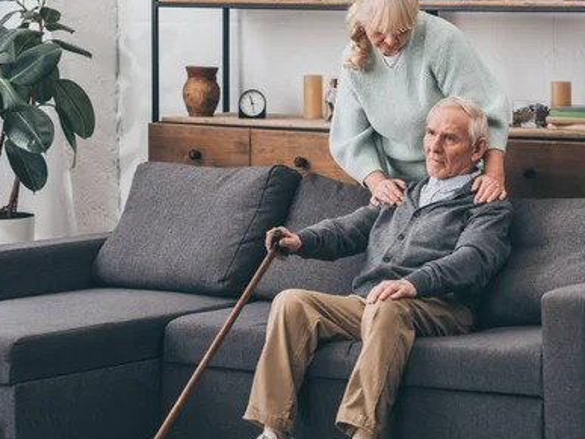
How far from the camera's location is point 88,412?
18.2 feet

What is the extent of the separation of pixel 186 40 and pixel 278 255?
2.52 m

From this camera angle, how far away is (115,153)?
819 cm

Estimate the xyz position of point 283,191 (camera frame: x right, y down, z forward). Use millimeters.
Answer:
(-28, -86, 6402)

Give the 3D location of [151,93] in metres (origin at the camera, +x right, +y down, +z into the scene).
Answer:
(-0.52, -0.47, 7.80)

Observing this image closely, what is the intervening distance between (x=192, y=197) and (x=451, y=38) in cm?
111

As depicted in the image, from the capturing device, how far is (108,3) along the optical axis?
806cm

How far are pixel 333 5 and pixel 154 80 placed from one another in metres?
0.86

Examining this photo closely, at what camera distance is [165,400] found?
5812mm

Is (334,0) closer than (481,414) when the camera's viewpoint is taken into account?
No

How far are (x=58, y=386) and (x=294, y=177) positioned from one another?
52.3 inches

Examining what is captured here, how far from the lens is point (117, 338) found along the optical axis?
18.4 feet

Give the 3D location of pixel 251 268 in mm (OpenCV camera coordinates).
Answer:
(-122, 147, 6271)

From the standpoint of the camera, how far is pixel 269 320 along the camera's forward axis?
5373 mm

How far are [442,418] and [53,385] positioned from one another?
1.01m

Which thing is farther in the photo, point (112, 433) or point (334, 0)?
point (334, 0)

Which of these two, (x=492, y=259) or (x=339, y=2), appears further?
(x=339, y=2)

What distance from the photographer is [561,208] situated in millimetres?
5705

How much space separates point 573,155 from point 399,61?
0.69 m

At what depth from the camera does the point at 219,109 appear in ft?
25.8

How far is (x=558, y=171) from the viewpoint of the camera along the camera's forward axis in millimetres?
6282
